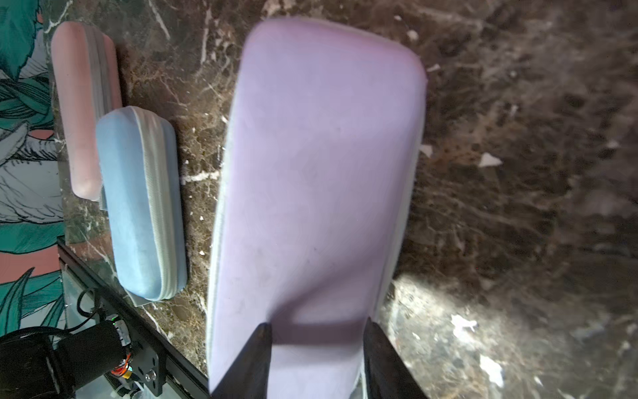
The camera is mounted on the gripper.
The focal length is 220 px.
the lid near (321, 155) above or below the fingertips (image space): above
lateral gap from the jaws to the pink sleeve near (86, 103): 9.5 in to the left
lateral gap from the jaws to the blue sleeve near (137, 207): 6.3 in to the left
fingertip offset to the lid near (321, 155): 0.0 in to the right, 2.6 in up, 0.8 in forward
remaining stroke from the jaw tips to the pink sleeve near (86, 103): 7.4 in
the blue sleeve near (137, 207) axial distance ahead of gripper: 4.5 in
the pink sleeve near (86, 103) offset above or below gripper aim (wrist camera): 2.8 in up
